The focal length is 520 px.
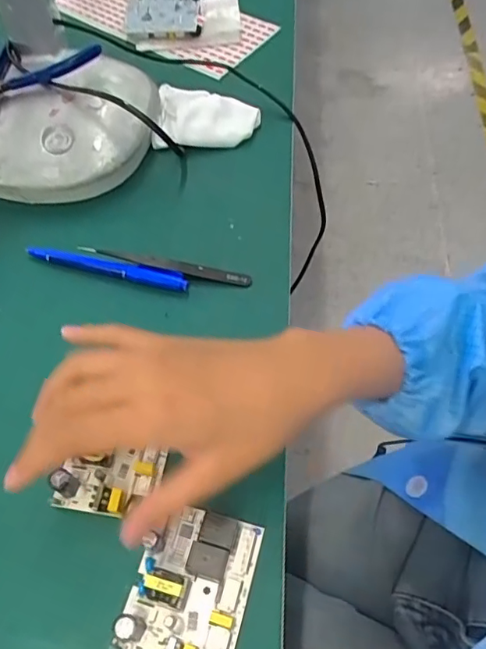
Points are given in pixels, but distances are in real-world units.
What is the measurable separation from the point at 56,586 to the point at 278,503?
13.4cm

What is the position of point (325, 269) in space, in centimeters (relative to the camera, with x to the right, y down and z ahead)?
(20.0, -13.3, 127.8)

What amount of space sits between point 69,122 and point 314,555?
1.377ft

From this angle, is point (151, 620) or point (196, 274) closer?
point (151, 620)

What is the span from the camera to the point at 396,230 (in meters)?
1.40

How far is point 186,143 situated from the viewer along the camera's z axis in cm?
46.8

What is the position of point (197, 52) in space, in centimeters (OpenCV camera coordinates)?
(-4.7, -27.9, 54.8)

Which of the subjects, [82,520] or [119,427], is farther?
[82,520]

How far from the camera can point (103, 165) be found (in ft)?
1.40

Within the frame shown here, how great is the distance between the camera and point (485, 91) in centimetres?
160.0

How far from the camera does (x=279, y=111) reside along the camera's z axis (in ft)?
1.61

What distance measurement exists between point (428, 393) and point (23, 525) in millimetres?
250

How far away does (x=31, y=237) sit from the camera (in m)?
0.43

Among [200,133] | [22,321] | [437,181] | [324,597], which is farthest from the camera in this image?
[437,181]

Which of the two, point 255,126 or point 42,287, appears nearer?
point 42,287

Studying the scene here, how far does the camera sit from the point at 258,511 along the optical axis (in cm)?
29.9

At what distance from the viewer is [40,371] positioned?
35.4cm

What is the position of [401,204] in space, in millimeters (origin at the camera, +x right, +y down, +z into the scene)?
(425, -322, 1430)

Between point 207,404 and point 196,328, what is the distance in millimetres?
153

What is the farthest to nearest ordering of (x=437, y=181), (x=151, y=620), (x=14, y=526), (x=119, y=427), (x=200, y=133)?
(x=437, y=181)
(x=200, y=133)
(x=14, y=526)
(x=151, y=620)
(x=119, y=427)

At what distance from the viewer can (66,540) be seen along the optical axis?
0.972 feet

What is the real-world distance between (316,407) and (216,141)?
0.30 meters

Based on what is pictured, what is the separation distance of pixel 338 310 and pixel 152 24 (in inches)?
31.22
